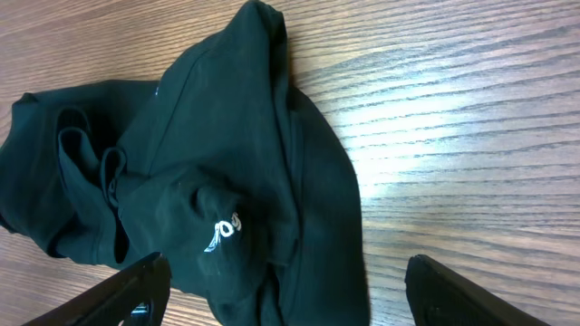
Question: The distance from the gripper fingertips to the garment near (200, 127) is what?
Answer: 0.143 m.

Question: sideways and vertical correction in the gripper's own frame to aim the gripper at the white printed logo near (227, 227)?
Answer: Left: 0.034 m, down: 0.031 m.

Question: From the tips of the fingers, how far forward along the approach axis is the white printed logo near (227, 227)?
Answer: 0.062 m.

